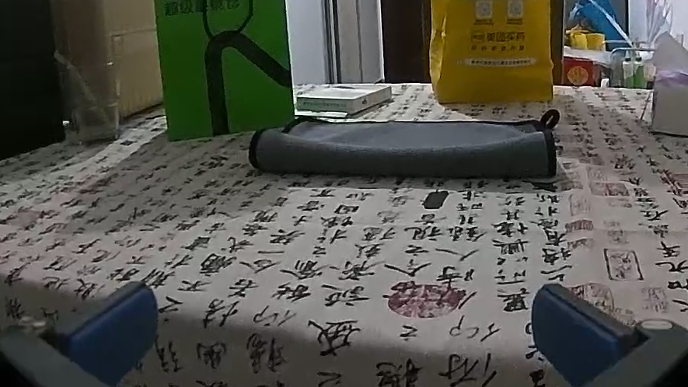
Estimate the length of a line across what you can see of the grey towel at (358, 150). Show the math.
Actual size ~ 28.9 cm
Opposite edges: (249, 155), (553, 143)
Apparent size = sqrt((553 - 249)**2 + (155 - 143)**2) = 304 px
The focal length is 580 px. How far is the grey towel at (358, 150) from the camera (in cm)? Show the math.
Distance from the camera = focal length * actual size / apparent size = 580 * 28.9 / 304 = 55.1 cm
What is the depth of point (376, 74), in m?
5.036
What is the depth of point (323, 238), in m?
0.412
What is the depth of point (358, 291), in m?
0.337
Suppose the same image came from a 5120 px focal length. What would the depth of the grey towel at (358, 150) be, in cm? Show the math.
Distance from the camera = focal length * actual size / apparent size = 5120 * 28.9 / 304 = 486.7 cm
